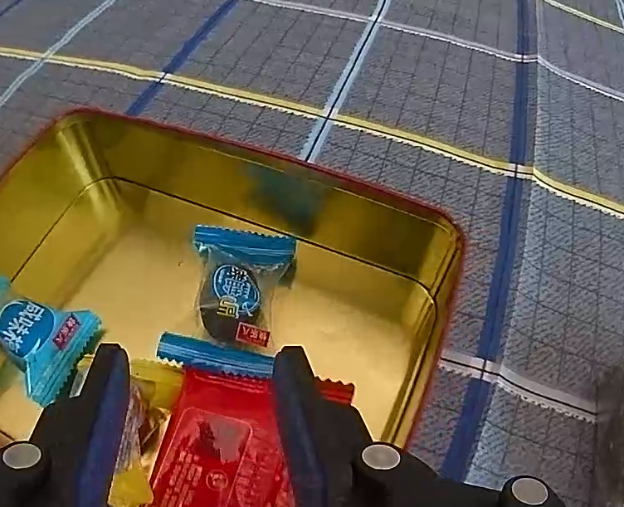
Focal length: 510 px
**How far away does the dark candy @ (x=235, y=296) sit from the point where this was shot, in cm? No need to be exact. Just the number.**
18

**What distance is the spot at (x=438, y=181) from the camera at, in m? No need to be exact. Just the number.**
0.24

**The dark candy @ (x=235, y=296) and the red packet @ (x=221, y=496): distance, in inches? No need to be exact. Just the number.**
3

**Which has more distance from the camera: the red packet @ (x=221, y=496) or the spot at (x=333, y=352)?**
spot at (x=333, y=352)

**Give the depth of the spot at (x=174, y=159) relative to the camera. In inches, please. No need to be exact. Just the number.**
8

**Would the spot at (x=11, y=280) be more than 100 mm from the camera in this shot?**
yes

